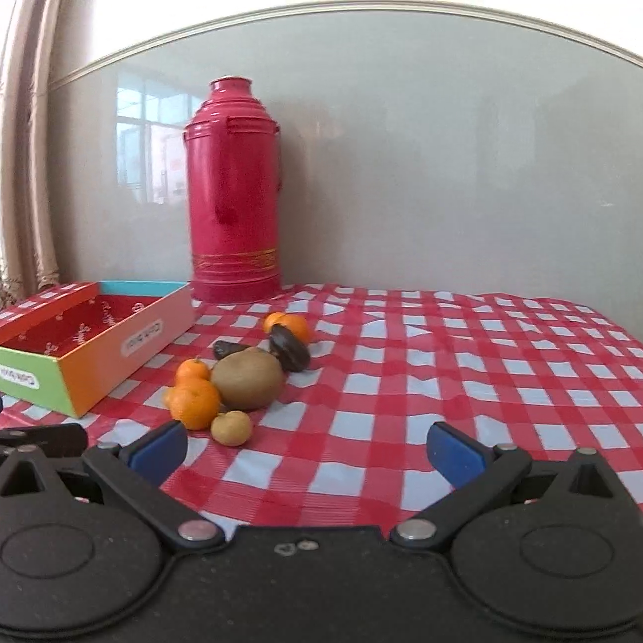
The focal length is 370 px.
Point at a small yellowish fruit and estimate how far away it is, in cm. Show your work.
Location: (231, 427)
Opposite edges: (210, 424), (252, 432)
Apparent size = sqrt((252 - 210)**2 + (432 - 424)**2) = 43 px
Real size ~ 3.0 cm
Depth = focal length * real size / apparent size = 370 * 3.0 / 43 = 25.8 cm
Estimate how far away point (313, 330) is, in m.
0.445
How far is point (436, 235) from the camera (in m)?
0.595
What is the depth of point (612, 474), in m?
0.062
